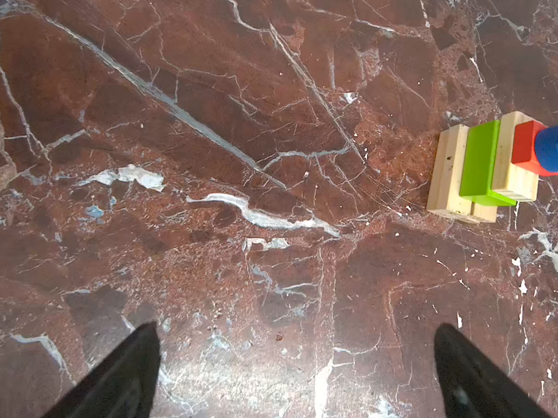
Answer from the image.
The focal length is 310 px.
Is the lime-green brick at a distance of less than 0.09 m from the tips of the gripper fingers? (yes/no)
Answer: no
